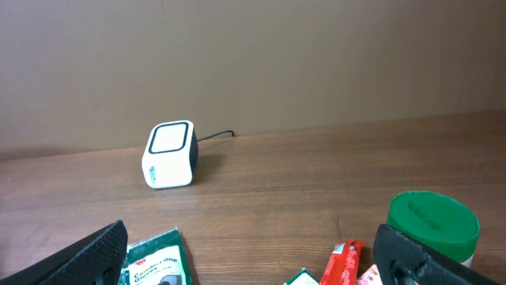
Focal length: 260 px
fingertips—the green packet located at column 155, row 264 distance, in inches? 9.8 inches
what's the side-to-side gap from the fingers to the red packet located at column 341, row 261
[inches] 3.6 inches to the right
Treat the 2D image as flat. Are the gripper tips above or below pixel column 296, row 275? above
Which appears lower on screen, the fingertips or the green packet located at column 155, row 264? the green packet located at column 155, row 264
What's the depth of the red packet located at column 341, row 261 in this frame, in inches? 10.2 inches
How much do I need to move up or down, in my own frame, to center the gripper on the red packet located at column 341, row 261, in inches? 5.8 inches down
